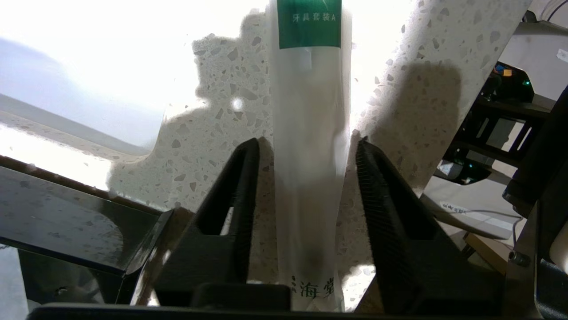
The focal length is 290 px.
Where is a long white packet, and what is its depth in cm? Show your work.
Position in the image: (308, 147)
Endpoints: (273, 155), (347, 155)
Size in pixels = 347 - 273 = 74 px
Actual size: about 3.2 cm
Distance = focal length * actual size / size in pixels = 290 * 3.2 / 74 = 12.5 cm
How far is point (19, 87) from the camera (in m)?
0.121
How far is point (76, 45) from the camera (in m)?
0.116
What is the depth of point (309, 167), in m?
0.119
